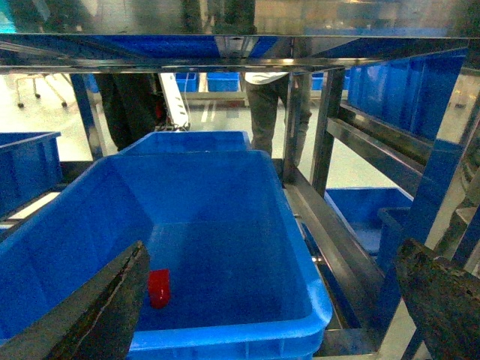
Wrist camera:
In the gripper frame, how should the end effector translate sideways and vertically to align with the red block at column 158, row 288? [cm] left: 13.8 centimeters; down: 28.1 centimeters
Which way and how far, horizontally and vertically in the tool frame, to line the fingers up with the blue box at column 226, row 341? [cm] left: 2.3 centimeters; down: 13.4 centimeters
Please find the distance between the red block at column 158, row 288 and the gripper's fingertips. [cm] approx. 38.8 centimeters
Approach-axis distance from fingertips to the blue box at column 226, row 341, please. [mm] approx. 54 millimeters
